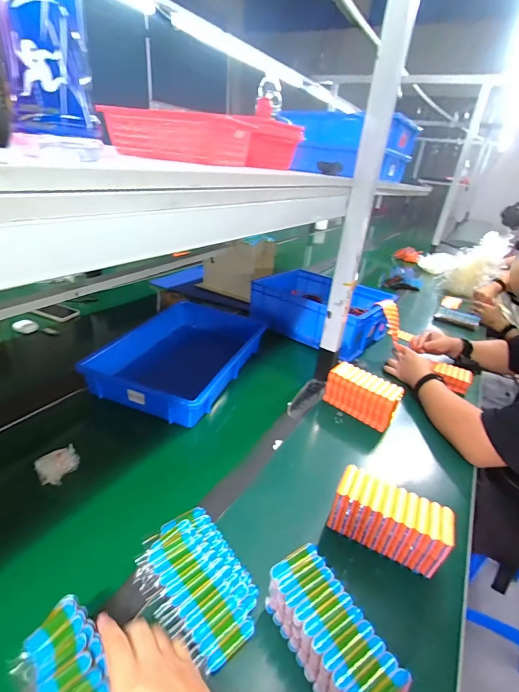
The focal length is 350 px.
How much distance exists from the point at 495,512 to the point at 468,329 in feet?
2.577

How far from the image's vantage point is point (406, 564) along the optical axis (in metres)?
0.517

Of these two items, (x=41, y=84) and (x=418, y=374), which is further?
(x=418, y=374)

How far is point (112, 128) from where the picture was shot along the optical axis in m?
0.561

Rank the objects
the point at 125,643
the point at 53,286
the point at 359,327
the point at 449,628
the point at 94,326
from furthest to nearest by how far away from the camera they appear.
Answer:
the point at 94,326 > the point at 53,286 > the point at 359,327 > the point at 449,628 > the point at 125,643

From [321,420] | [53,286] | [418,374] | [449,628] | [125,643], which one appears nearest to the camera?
[125,643]

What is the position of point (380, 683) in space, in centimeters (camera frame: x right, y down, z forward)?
(11.4, 31.9, 33.2)

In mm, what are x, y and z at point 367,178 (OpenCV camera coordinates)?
(212, -330, 692)

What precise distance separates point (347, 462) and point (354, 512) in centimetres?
15.9

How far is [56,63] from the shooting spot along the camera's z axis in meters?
0.267

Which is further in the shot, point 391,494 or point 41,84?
point 391,494

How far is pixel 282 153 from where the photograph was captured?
741 mm

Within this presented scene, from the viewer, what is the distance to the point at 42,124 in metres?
0.283

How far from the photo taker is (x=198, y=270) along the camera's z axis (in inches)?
57.45

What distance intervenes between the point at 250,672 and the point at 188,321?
845mm

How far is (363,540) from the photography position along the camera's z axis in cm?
53.7

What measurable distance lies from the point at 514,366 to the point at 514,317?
1529 millimetres

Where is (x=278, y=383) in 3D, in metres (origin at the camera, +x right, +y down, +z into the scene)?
(0.053, 0.103, 0.959)

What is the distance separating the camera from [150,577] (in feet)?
1.493

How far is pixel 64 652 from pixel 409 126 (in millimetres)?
1303

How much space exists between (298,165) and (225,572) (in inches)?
42.54

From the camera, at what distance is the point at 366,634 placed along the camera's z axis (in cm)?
36.3

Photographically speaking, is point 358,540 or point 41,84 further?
point 358,540
